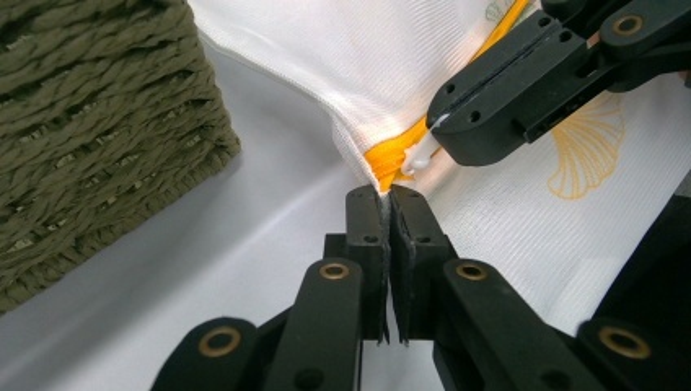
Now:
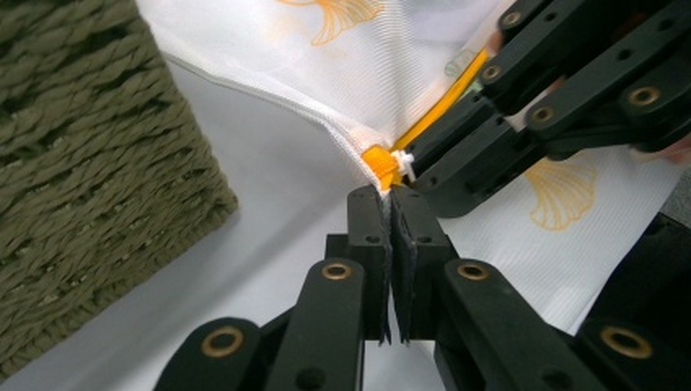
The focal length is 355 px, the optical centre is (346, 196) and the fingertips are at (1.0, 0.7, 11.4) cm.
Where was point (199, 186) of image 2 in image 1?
[199, 120]
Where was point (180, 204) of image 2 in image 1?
[175, 142]
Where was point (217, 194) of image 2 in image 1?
[219, 133]
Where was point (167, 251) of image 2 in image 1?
[160, 196]
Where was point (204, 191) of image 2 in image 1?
[204, 128]
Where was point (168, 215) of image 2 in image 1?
[162, 154]
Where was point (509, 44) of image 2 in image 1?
out of view
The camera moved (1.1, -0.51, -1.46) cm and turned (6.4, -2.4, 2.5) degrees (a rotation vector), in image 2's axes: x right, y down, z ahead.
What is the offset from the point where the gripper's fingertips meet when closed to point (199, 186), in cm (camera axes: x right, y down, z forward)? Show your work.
In image 1: (199, 120)
Lens distortion: small
Corrected for the turn = (199, 120) rotated by (-6.4, 2.4, -2.5) degrees = (216, 167)
Disparity in y = 167 − 186 = -19 px
Pixels from centre = 167 − 196 = -29 px
Depth = (focal length × move down − pixels from centre × move ahead) / disparity = (355 × (-0.51) − (-29) × (-1.46)) / (-19) = (-181.05 − 42.34) / (-19) = -223.39 / (-19) = 11.8 cm
Right of the camera = (x − centre x) × depth / focal length = (199 − 346) × 11.8 / 355 = -4.9 cm
Down from the camera = (y − centre y) × depth / focal length = (186 − 196) × 11.8 / 355 = -0.3 cm
From the fingertips = (right, down, depth) − fingertips = (-4.9, -0.3, 11.8) − (1.0, 0.7, 11.4) = (-5.9, -1.0, 0.4) cm
Between the fingers? no
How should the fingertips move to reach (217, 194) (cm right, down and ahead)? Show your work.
In image 1: (219, 133)
Lens distortion: small
Corrected for the turn = (219, 133) rotated by (-6.4, 2.4, -2.5) degrees = (235, 179)
Disparity in x = 235 − 217 = 18 px
Pixels from centre = 235 − 346 = -111 px
Depth = (focal length × move right − pixels from centre × move ahead) / disparity = (355 × 1.1 − (-111) × (-1.46)) / 18 = (390.5 − 162.06) / 18 = 228.44 / 18 = 12.7 cm
Right of the camera = (x − centre x) × depth / focal length = (217 − 346) × 12.7 / 355 = -4.6 cm
Down from the camera = (y − centre y) × depth / focal length = (194 − 196) × 12.7 / 355 = -0.1 cm
From the fingertips = (right, down, depth) − fingertips = (-4.6, -0.1, 12.7) − (1.0, 0.7, 11.4) = (-5.6, -0.8, 1.3) cm
Between the fingers? no
